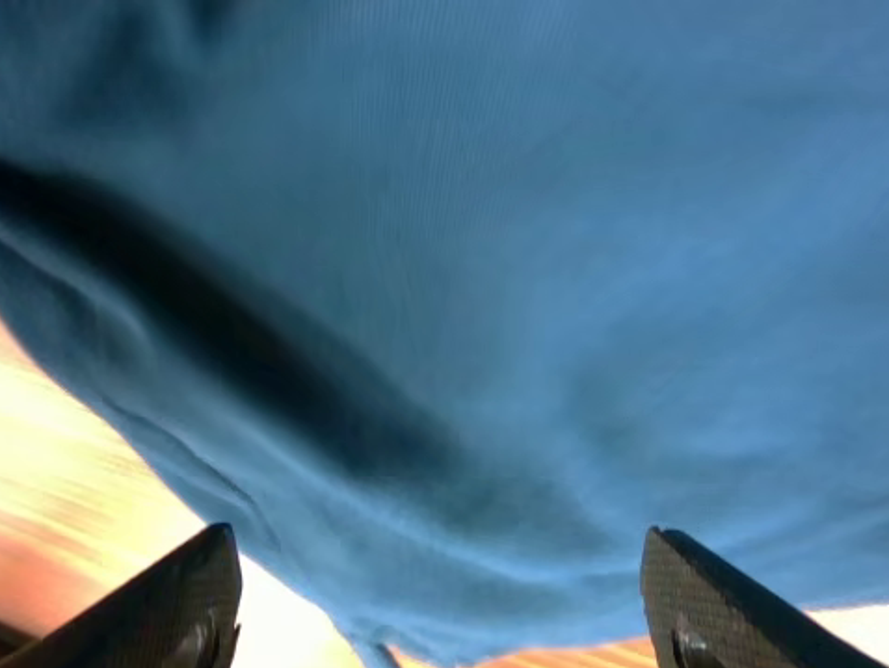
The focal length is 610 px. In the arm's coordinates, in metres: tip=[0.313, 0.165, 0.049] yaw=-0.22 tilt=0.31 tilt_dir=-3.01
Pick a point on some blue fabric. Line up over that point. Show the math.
Blue fabric: at (506, 280)
Going straight down, the gripper lands at: (529, 354)
Error right in the picture ≈ -0.006 m
Error up in the picture ≈ 0.019 m
Picture right, in the arm's axes = (cos(yaw), sin(yaw)) = (cos(-0.22), sin(-0.22)) = (0.976, -0.218)
Picture up, in the arm's axes = (-sin(yaw), cos(yaw)) = (0.218, 0.976)
Move = error right * picture right + error up * picture up = -0.006 * (0.976, -0.218) + 0.019 * (0.218, 0.976) = (-0.002, 0.020) m
Target = tip + move = (0.313, 0.165) + (-0.002, 0.020) = (0.311, 0.185) m
Length of the move = sqrt((-0.002)^2 + 0.020^2) = 0.02010 m
Lined up already (within 0.02 m)? 0.02010 >= 0.02, so no
